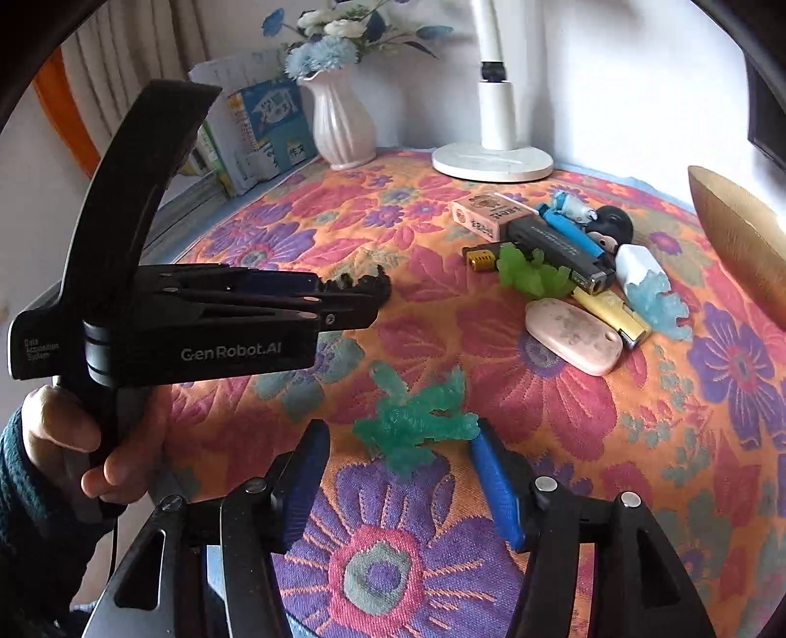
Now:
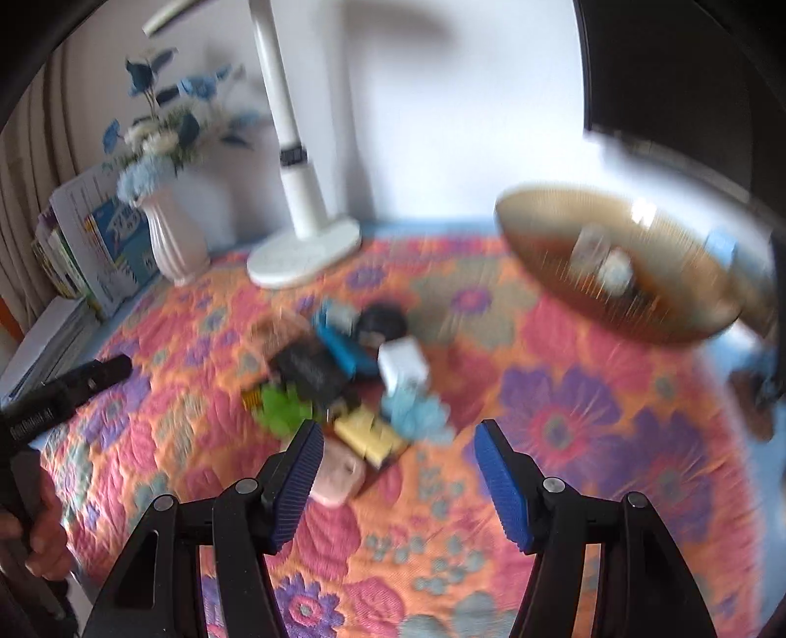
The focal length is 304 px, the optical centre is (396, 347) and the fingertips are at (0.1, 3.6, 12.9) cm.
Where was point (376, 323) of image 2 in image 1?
[611, 224]
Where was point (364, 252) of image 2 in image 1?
[555, 178]
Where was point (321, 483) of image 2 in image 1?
[586, 346]
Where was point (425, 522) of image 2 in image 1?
[668, 410]
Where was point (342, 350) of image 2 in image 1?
[582, 236]
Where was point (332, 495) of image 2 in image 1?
[597, 361]
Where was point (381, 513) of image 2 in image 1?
[633, 393]
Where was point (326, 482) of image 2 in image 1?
[591, 346]
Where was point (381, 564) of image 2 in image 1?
[635, 446]
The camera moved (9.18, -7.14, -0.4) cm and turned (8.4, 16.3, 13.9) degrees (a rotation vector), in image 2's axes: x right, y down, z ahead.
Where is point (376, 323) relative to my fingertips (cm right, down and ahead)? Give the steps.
Same point in image 1: (611, 224)
Lens distortion: too large to triangulate
Depth by eye ≈ 20.9 cm
Right of the camera = (x - centre x) · depth / focal length = (376 - 396) · 20.9 / 304 = -1.4 cm
Down from the camera = (y - centre y) · depth / focal length = (323 - 347) · 20.9 / 304 = -1.6 cm
From the fingertips = (right, down, depth) - fingertips = (-1.4, -1.6, 20.9) - (0.1, 3.6, 12.9) = (-1.5, -5.2, 8.0) cm
Between the fingers? no
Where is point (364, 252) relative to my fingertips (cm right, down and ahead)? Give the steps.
Same point in image 1: (555, 178)
Lens distortion: too large to triangulate
Depth by eye ≈ 34.7 cm
Right of the camera ≈ -3.8 cm
Down from the camera ≈ -11.2 cm
From the fingertips = (right, down, depth) - fingertips = (-3.8, -11.2, 34.7) - (0.1, 3.6, 12.9) = (-3.9, -14.8, 21.8) cm
Between the fingers? no
